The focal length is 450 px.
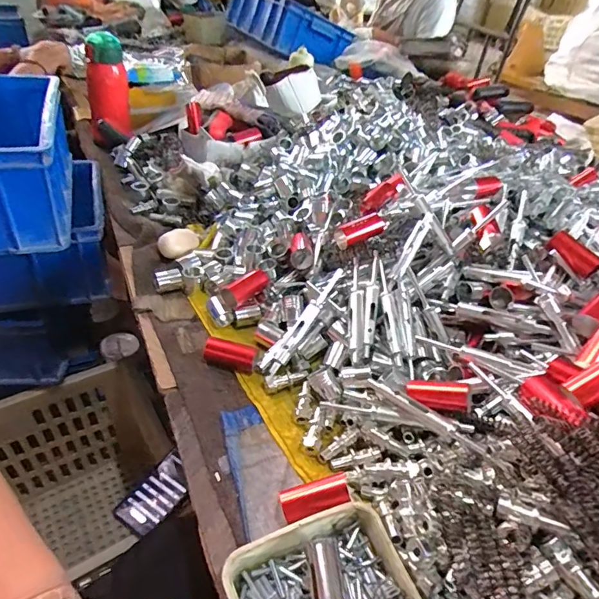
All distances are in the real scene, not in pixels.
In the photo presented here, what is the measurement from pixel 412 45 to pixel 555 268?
1033mm

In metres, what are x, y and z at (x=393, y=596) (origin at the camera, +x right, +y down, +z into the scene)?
(0.073, 0.232, 0.347)

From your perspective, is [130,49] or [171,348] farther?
[130,49]

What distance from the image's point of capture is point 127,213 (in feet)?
2.58

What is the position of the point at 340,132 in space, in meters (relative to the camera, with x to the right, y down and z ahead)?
(0.073, -0.299, 0.826)

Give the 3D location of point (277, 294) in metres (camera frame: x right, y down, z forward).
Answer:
(-0.029, -0.007, 0.613)

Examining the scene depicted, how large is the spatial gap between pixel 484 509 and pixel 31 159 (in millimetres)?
628

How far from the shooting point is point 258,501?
1.375 ft

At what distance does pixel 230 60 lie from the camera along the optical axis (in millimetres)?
1120

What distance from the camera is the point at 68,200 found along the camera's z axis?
800mm

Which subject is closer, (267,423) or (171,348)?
(267,423)

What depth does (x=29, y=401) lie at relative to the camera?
32.09 inches

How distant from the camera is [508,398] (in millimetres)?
439

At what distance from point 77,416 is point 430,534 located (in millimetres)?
781

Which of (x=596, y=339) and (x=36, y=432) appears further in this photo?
(x=36, y=432)

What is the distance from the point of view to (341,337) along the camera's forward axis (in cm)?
56.2

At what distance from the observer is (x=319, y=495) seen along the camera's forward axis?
40.1cm

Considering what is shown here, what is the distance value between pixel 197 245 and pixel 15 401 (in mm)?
450

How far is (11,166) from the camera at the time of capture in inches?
21.88

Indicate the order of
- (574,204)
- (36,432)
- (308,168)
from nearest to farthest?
(574,204) → (308,168) → (36,432)

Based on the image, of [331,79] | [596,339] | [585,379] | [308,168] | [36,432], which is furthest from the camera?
[331,79]

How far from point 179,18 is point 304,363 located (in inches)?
66.06

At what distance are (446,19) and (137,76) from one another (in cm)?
142.3
